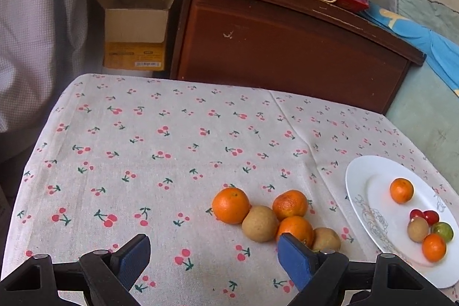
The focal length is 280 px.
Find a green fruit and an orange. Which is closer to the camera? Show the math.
Green fruit: pixel (443, 229), depth ~ 23.5 cm
Orange: pixel (231, 206), depth ~ 20.6 cm
Comparison: 20.6 < 23.5
Closer: orange
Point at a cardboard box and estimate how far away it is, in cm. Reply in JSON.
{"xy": [137, 14], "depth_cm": 43.9}
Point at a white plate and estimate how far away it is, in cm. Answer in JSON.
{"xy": [369, 175], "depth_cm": 30.5}
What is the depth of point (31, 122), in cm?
38.0
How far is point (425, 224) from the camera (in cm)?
23.1
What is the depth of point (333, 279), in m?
0.073
